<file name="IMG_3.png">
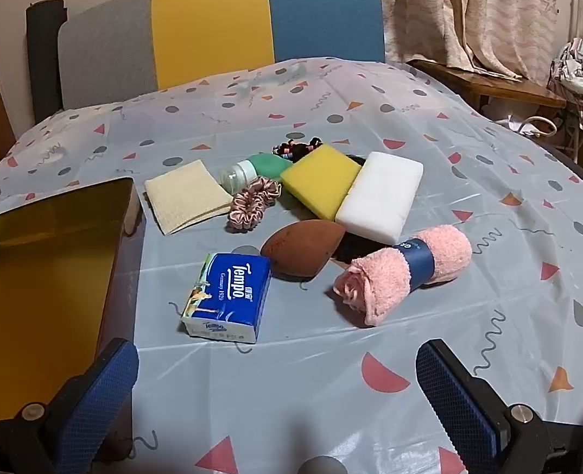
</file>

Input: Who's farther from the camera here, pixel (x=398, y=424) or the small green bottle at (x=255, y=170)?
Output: The farther one is the small green bottle at (x=255, y=170).
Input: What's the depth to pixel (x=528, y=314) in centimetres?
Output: 24.1 centimetres or so.
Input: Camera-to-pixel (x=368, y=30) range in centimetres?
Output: 93.5 centimetres from the camera.
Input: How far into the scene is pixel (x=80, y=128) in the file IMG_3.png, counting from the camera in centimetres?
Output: 60.2 centimetres from the camera.
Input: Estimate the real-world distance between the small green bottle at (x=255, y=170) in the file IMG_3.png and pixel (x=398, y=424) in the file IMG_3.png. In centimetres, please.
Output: Around 30.7 centimetres.
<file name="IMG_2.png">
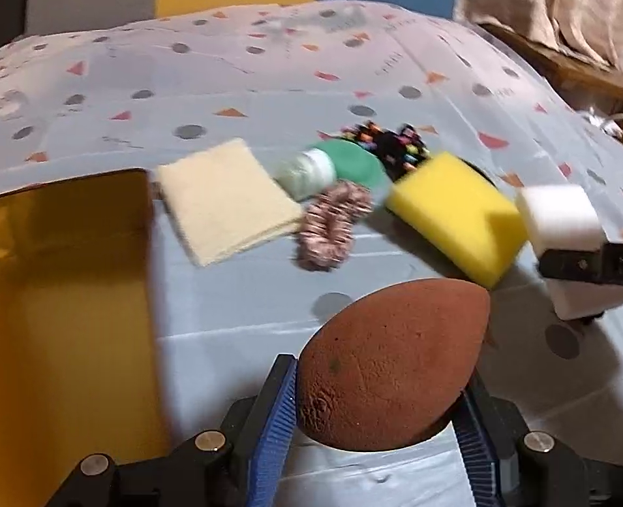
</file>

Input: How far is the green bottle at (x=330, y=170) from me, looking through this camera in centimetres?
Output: Around 31.0 centimetres.
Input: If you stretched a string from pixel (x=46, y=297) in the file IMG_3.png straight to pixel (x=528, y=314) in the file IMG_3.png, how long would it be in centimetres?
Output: My estimate is 45.8 centimetres.
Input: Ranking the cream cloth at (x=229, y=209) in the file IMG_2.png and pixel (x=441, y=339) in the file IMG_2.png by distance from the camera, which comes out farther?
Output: The cream cloth at (x=229, y=209) in the file IMG_2.png sits farther back.
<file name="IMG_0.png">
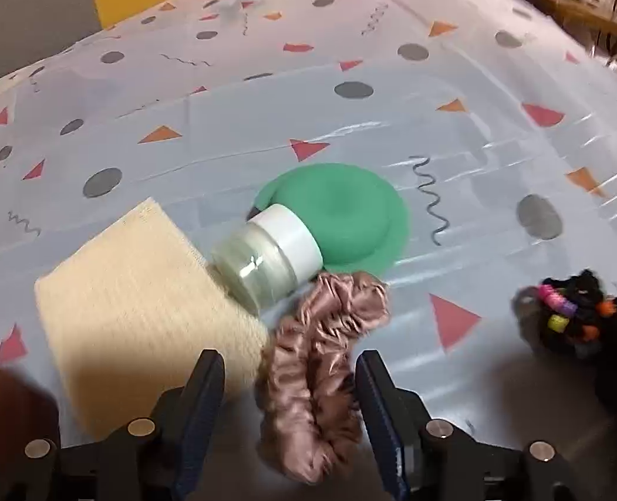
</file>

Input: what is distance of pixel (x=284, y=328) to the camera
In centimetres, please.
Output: That's 13.1 centimetres.
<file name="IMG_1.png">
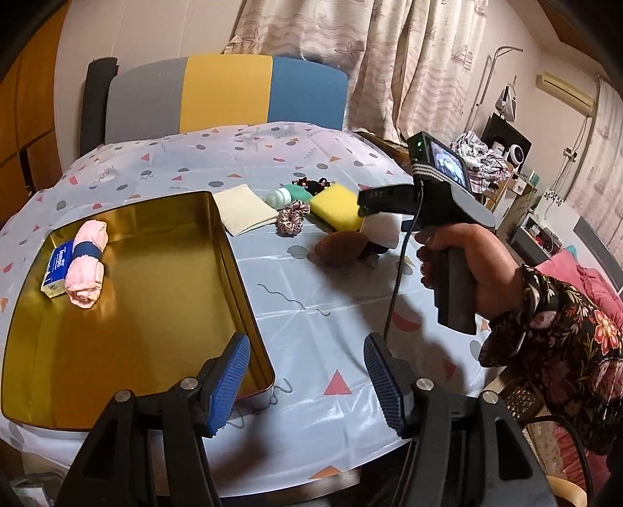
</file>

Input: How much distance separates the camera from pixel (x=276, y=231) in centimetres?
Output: The camera is 35.1 centimetres from pixel (x=276, y=231).
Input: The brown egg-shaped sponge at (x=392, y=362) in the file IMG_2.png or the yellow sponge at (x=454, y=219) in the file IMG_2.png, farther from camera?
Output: The yellow sponge is the more distant one.
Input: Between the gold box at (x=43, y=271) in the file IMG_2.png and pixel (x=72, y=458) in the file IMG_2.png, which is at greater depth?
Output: The gold box at (x=43, y=271) in the file IMG_2.png is the more distant one.
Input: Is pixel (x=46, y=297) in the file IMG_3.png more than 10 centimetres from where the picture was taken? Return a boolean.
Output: true
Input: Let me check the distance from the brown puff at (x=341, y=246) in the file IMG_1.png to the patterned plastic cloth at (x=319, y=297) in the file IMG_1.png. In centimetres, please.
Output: Roughly 7.4 centimetres.
